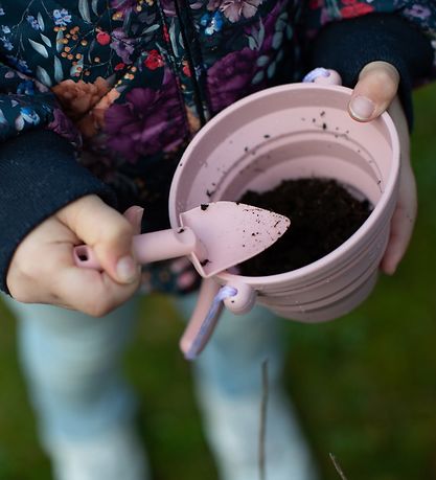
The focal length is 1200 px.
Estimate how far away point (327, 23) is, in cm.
74.1
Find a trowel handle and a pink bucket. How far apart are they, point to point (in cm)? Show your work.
Trowel handle: pixel (147, 247), depth ≈ 60.2 cm
Pink bucket: pixel (287, 155), depth ≈ 71.8 cm
Offset in the image plane ≈ 9.4 cm
Depth offset = 71.8 − 60.2 = 11.6 cm
Straight-line distance = √(offset in the image plane² + depth offset²) = √(9.4² + 11.6²) = 14.9 cm
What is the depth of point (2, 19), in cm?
66.0
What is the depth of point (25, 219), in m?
0.613
